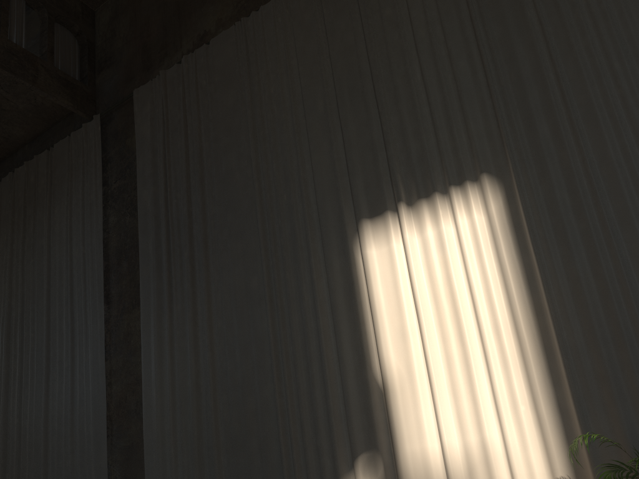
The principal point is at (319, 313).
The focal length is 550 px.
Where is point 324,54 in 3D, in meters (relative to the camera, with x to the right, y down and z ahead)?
(0.07, -3.75, 7.94)

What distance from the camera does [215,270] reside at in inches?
327

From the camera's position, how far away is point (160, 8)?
10.6 m

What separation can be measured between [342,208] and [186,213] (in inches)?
114

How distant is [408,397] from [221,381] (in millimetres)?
2863

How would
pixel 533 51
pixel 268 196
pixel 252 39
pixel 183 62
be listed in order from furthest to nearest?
pixel 183 62 > pixel 252 39 > pixel 268 196 > pixel 533 51

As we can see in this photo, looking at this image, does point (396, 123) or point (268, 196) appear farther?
point (268, 196)

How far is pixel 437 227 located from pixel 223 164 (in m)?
3.84

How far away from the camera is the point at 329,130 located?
7.58 m

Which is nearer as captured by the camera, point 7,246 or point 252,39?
point 252,39

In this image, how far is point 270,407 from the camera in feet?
24.0

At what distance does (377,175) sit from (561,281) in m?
2.67

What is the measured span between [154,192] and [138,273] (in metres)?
1.42

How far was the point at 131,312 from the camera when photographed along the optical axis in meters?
9.40

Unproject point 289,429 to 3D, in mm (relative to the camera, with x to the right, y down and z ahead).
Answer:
(-394, 1509, 7141)

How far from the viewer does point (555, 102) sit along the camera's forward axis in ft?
19.6

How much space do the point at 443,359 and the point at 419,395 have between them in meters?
0.49

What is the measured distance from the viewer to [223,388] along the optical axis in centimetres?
780

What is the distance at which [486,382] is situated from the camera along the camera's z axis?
593 centimetres

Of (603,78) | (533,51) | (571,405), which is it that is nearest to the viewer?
(571,405)

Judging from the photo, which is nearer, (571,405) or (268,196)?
(571,405)

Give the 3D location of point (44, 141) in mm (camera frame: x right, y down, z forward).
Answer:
(-6009, -3770, 11988)

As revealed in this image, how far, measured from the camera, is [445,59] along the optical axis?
6.86 meters
